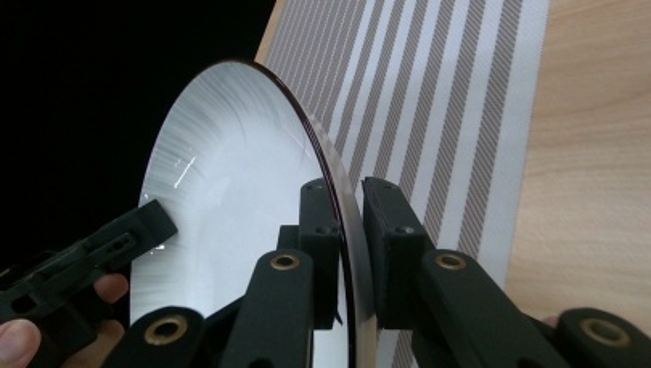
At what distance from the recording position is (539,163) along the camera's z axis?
169 millimetres

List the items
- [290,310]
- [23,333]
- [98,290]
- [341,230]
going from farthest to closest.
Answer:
1. [98,290]
2. [23,333]
3. [341,230]
4. [290,310]

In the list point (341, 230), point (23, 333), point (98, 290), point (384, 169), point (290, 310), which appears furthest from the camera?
point (384, 169)

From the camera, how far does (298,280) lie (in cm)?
6.4

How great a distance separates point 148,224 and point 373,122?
0.161 metres

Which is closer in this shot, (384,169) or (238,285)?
(238,285)

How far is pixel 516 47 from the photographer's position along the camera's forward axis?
0.650ft

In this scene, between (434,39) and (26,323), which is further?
(434,39)

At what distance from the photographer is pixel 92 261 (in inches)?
6.79

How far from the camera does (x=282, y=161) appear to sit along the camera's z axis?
0.552 feet

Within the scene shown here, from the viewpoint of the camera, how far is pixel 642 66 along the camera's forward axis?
0.508ft

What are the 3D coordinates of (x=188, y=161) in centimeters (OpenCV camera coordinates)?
(-7.8, -1.3, 19.8)

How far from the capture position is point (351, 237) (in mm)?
83

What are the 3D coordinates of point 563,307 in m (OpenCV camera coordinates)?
(0.098, 0.051, 0.144)

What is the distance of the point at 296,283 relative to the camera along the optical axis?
6.3 cm

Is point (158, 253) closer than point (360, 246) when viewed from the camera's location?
No

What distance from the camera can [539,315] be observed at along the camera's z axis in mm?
149

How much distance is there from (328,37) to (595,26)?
216 mm

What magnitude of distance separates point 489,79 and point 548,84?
0.104 ft

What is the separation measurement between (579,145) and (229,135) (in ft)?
0.554

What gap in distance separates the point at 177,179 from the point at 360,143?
127 mm

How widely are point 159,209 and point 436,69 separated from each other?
0.630 feet

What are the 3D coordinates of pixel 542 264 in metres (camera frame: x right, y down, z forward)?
(0.095, 0.035, 0.154)
